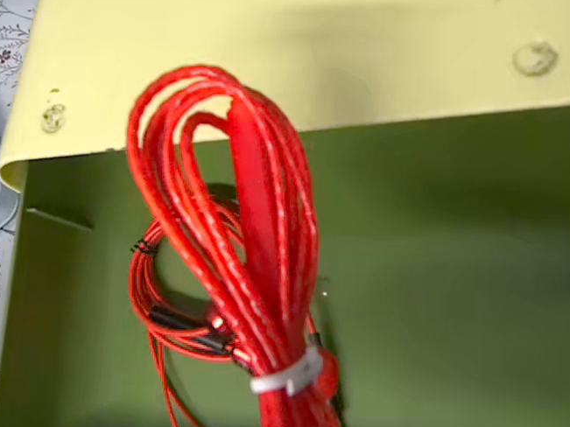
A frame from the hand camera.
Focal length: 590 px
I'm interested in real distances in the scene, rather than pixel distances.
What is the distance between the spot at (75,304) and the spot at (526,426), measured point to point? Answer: The segment joining the spot at (75,304) and the spot at (526,426) has a length of 160 mm.
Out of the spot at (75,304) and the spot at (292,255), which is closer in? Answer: Of the spot at (75,304) and the spot at (292,255), the lower depth value goes to the spot at (292,255).
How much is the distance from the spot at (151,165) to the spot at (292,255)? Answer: The direct distance between the spot at (151,165) and the spot at (292,255) works out to 29 mm.
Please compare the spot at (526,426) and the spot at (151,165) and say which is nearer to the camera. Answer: Looking at the spot at (526,426) and the spot at (151,165), the camera sits closer to the spot at (151,165).
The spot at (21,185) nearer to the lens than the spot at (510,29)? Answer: No
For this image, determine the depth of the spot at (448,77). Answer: The distance between the lens and the spot at (448,77) is 140 mm.
